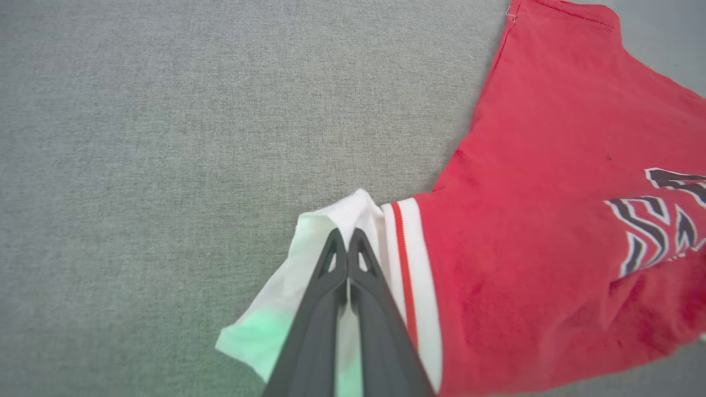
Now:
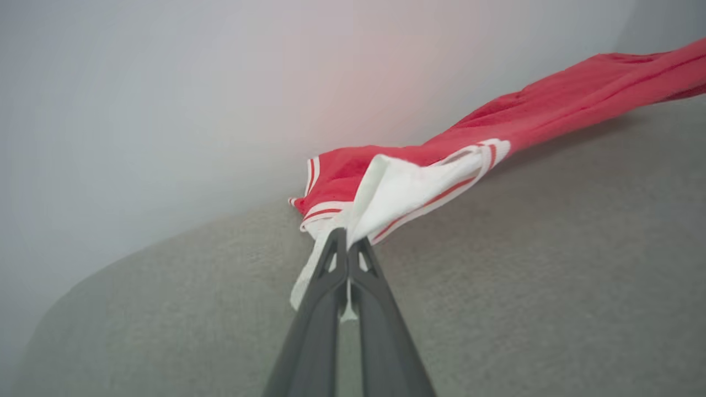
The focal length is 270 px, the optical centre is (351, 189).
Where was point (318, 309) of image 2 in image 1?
on the gripper
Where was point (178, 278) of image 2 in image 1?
out of view
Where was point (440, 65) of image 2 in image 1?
out of view
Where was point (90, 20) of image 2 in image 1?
out of view
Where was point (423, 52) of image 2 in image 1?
out of view
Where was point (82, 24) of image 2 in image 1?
out of view
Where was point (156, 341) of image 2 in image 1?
out of view
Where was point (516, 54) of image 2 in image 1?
out of view
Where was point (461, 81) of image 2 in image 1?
out of view
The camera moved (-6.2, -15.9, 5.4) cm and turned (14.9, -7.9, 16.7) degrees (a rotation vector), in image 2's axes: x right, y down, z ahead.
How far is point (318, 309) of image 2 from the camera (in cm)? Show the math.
Match in image 1: it moves with the camera, so can't triangulate
Depth by eye ≈ 6.6 cm
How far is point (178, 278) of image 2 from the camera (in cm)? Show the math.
Match in image 1: out of view, so can't triangulate
Depth by eye ≈ 22.2 cm
